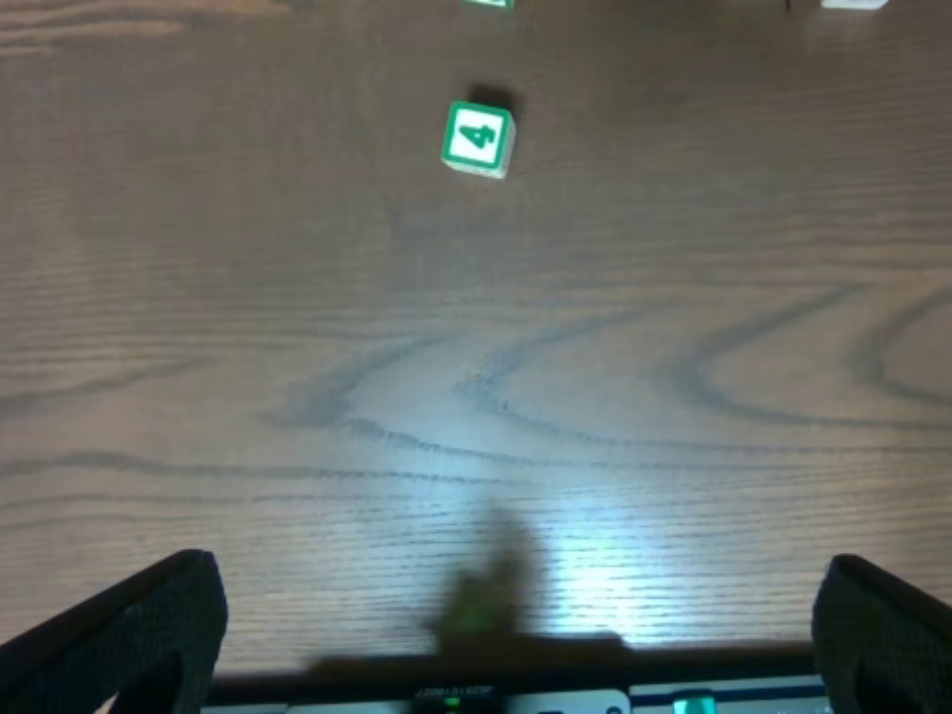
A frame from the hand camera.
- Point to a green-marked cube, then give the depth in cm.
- (478,139), 31.3 cm
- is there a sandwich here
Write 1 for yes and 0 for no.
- 0
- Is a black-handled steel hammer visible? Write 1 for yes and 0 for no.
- 0
